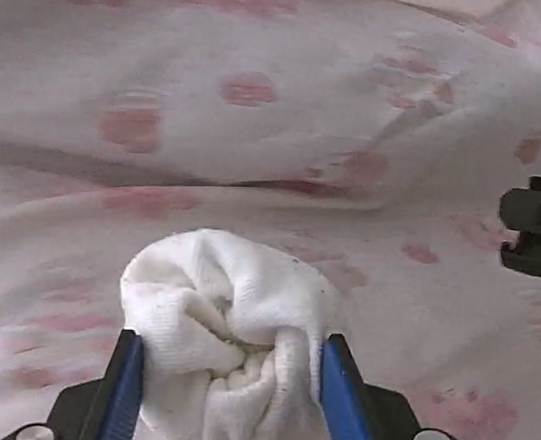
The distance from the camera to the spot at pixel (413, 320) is 25.1 cm.
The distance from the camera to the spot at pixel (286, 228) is 27.6 cm.
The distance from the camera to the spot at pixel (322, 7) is 29.7 cm.
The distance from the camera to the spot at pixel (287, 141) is 26.5 cm.
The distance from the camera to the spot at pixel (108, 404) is 8.4 cm.
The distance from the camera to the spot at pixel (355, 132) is 27.6 cm.
